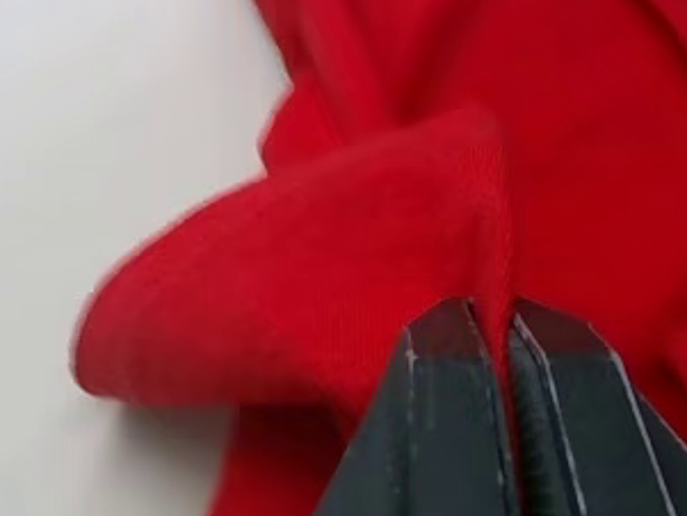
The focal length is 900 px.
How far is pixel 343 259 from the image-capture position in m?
0.114

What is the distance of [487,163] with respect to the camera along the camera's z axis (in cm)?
13.1

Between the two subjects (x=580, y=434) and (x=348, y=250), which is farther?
(x=348, y=250)

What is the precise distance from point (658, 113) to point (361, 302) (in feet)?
0.261

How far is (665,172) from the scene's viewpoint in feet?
0.477

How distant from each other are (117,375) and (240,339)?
0.133 ft

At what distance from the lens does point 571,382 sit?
2.81 inches

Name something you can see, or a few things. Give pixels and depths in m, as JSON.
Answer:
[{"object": "t-shirt", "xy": [343, 279], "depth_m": 0.111}]

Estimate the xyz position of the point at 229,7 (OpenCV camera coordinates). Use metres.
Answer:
(-0.034, -0.076, 0.273)

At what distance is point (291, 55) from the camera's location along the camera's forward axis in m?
0.221

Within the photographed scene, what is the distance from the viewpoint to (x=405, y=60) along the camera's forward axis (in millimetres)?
188

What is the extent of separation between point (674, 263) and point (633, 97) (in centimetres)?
4.5

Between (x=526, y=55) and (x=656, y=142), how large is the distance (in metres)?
0.040

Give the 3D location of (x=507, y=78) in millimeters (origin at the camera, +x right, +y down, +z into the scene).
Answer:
(33, -36, 178)

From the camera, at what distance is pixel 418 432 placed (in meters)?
0.067

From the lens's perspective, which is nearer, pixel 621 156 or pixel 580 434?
pixel 580 434

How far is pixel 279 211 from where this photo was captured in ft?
0.407
